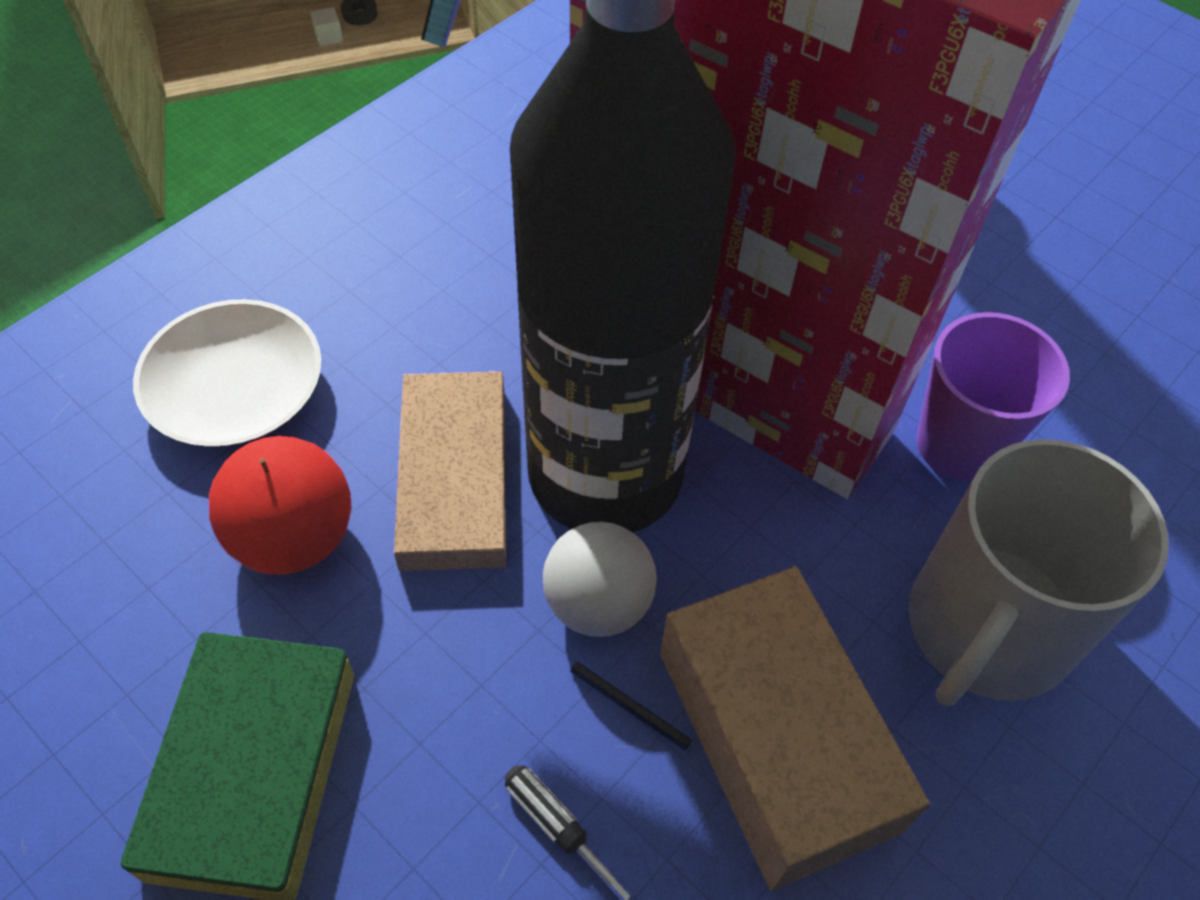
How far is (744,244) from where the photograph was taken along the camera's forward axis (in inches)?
20.72

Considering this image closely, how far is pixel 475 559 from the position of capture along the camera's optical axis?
0.583 m

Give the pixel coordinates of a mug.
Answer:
(1053,547)

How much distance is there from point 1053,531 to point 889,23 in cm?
28.7

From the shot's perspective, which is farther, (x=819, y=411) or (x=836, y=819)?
(x=819, y=411)

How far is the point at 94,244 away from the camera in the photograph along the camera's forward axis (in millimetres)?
1857

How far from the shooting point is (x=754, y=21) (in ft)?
1.425

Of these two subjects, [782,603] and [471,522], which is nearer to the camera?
[782,603]

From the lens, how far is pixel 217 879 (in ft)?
1.562

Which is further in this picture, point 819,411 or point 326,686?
point 819,411

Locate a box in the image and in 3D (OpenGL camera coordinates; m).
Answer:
(451, 472), at (-0.080, -0.012, -0.600)

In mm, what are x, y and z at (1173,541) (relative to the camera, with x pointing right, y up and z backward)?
(314, -50, -612)

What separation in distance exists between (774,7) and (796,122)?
0.049 metres

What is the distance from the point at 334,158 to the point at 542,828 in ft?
1.553

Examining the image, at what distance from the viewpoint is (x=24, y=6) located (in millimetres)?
2198

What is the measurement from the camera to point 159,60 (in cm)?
208.9

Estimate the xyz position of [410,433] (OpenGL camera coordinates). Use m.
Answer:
(-0.104, 0.009, -0.614)

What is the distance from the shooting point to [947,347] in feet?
1.975

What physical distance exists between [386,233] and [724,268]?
10.68 inches
